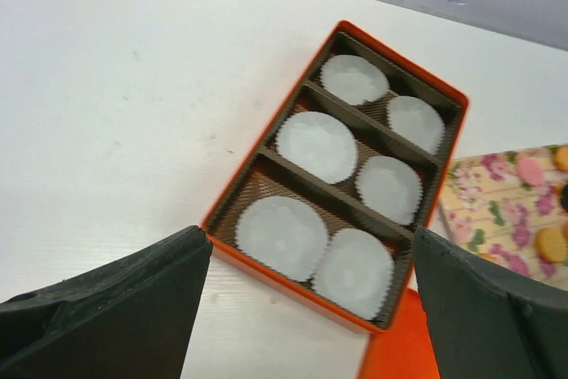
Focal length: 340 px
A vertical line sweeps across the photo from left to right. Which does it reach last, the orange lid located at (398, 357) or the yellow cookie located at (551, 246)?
the yellow cookie
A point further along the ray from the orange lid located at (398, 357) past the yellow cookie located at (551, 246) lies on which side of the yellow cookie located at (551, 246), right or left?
right
